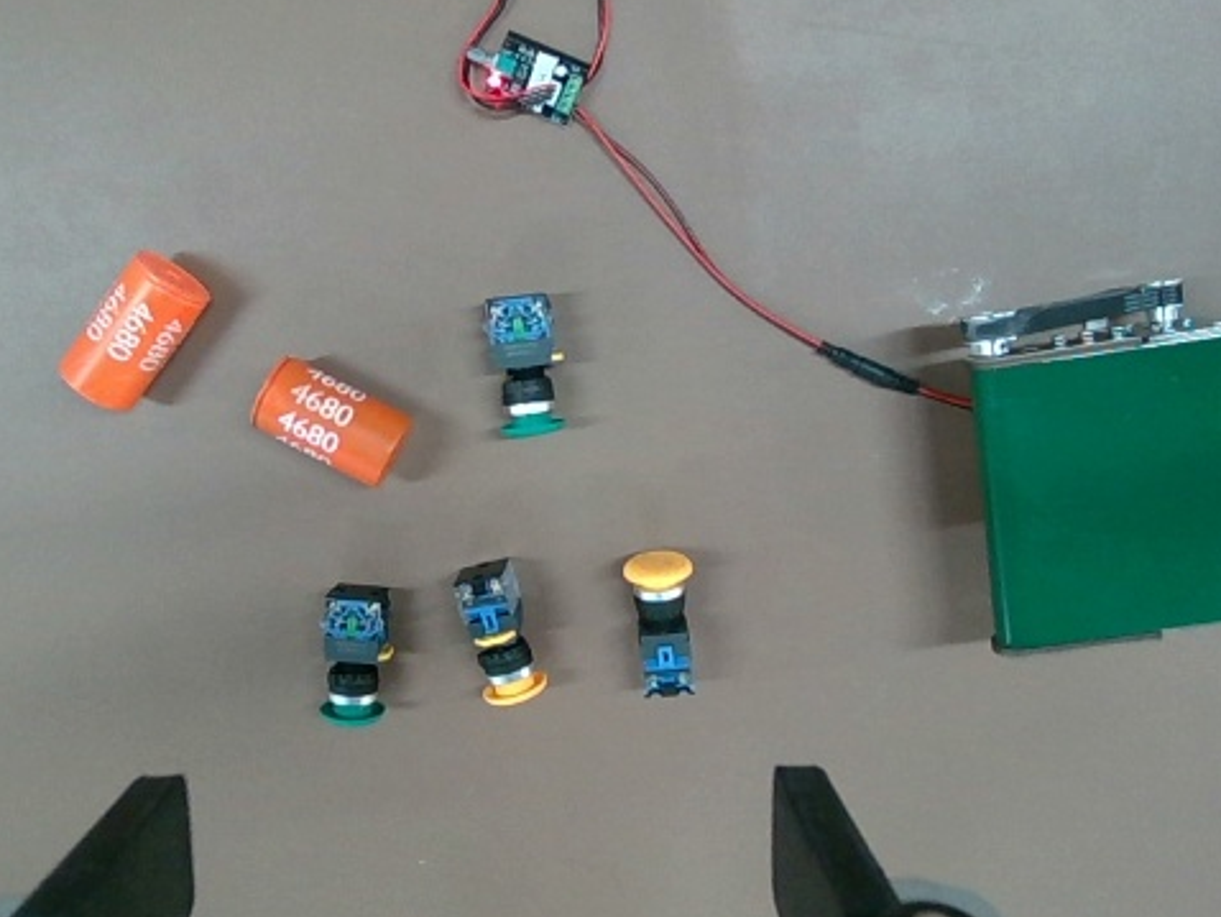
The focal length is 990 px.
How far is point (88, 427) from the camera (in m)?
0.59
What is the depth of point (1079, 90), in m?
0.53
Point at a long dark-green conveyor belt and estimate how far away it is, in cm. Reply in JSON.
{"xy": [1168, 476], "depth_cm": 49.4}
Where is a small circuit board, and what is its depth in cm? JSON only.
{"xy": [537, 72], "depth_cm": 53.7}
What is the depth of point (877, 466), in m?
0.57
